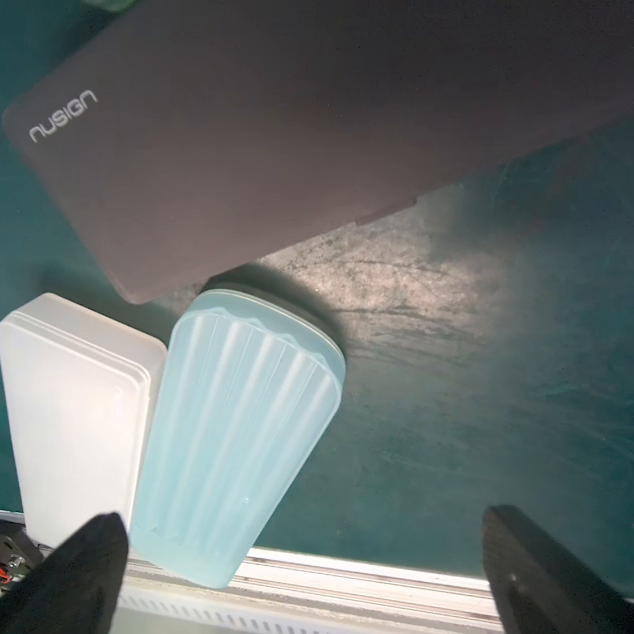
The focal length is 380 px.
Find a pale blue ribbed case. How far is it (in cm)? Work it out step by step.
Location: (249, 396)
Endpoints: (156, 406), (296, 473)
Apparent span = √((296 - 156)² + (473 - 406)²) = 155 px
Physical span ≈ 7.2 cm
Distance from the camera = focal length × physical span / apparent span = 380 × 7.2 / 155 = 17.7 cm
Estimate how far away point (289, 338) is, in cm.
14.8
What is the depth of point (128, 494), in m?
0.215
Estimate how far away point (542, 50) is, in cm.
8.5
